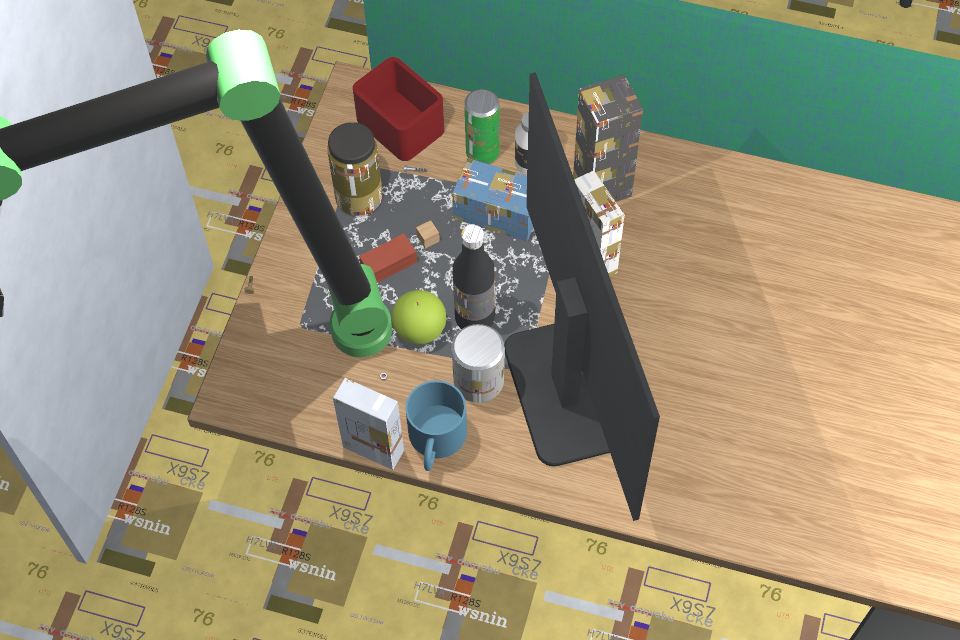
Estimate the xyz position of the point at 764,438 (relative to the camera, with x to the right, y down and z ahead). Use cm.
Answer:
(40.7, 17.0, 228.5)

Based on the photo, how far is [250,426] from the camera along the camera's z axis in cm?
230.3

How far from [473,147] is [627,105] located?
295 mm

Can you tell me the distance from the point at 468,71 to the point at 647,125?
0.330 metres

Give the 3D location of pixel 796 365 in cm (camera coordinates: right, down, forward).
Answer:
(46.4, 6.7, 234.1)

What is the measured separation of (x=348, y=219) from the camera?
247.2cm

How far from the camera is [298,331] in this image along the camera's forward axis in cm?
237.8

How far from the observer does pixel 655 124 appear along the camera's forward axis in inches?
110.41

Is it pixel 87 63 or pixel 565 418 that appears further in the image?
pixel 87 63

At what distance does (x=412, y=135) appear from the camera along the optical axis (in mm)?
2477

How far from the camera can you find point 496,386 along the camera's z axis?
2290 mm

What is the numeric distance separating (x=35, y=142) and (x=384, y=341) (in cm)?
71.0

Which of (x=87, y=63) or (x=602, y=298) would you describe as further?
(x=87, y=63)

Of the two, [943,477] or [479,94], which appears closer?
[943,477]

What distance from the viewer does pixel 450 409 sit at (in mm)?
2308

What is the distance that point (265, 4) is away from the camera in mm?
3762

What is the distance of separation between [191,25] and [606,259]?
5.660 feet
